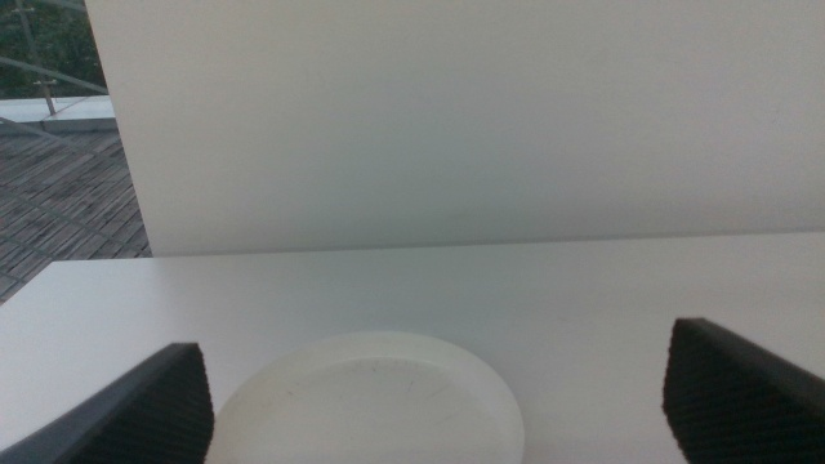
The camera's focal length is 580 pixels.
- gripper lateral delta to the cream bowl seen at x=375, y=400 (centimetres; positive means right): -3
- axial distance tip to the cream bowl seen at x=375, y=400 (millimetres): 217
